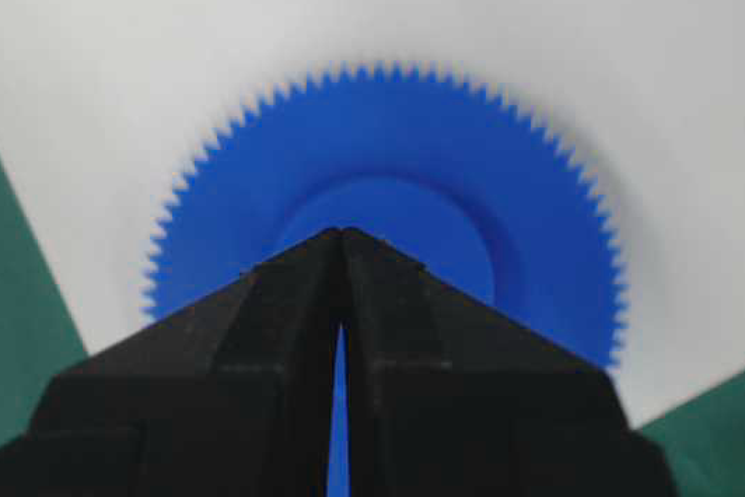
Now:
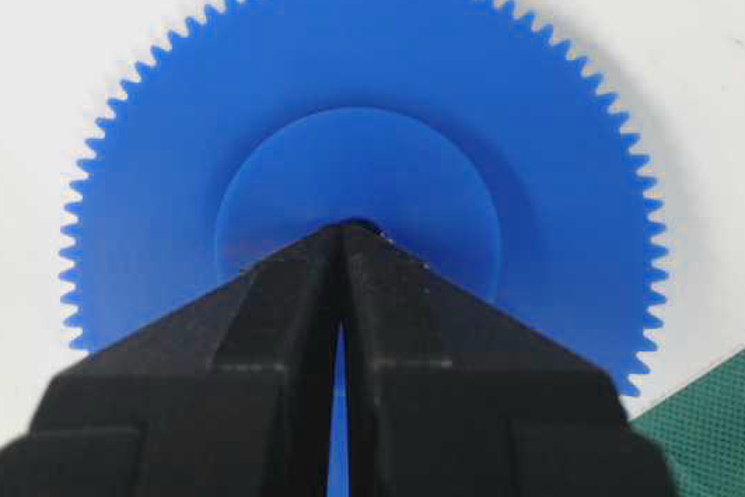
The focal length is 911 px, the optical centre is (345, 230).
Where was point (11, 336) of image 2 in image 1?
hidden
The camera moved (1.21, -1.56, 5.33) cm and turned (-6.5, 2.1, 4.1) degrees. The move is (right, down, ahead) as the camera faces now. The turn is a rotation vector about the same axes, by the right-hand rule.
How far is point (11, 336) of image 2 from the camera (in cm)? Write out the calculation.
Same point in image 1: hidden, so can't triangulate
Estimated depth ~ 17.9 cm
